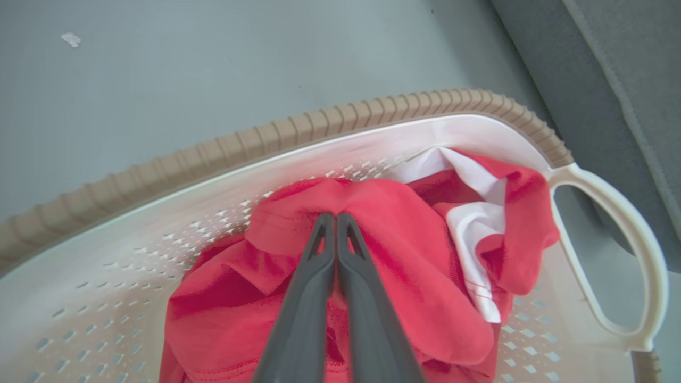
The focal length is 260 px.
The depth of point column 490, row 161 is 12.1cm.
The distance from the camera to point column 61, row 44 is 21.4cm.
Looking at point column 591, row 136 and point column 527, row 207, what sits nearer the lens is point column 527, row 207.
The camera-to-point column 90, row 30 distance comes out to 22.6cm.
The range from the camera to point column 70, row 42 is 21.7cm.
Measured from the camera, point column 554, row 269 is 13.5cm away.
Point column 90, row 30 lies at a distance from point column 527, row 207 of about 36.6cm.
